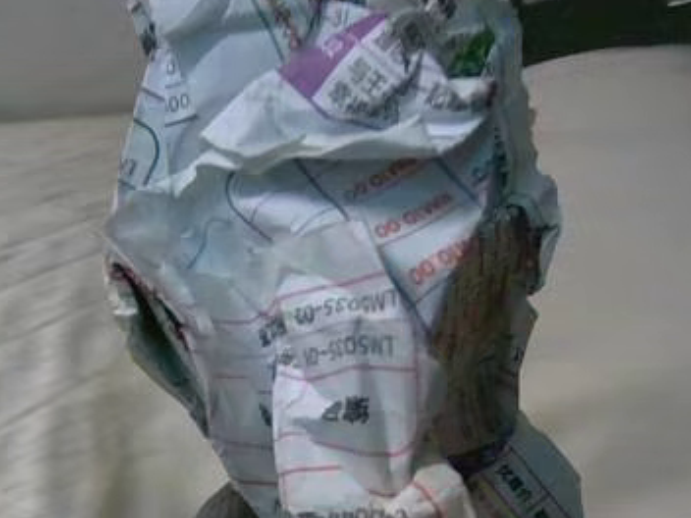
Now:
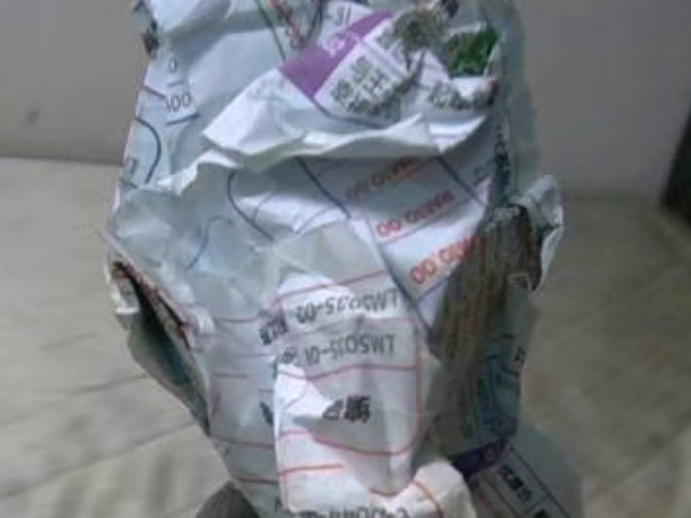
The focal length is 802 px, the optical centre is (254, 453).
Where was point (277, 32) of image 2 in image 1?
moved
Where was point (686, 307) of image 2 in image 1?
hidden
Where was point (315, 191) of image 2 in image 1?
moved
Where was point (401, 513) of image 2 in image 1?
moved
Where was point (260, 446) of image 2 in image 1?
moved
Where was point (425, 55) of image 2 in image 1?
moved
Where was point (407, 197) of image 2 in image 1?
moved
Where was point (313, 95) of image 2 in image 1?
moved
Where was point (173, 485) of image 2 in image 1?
out of view
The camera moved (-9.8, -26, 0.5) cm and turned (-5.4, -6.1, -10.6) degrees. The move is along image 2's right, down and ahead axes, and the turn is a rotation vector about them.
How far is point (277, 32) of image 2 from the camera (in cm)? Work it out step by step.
Same point in image 1: it moved, so can't triangulate
Depth ~ 6.8 cm
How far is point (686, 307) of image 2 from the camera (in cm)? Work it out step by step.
Same point in image 1: hidden, so can't triangulate
Depth ~ 92.0 cm
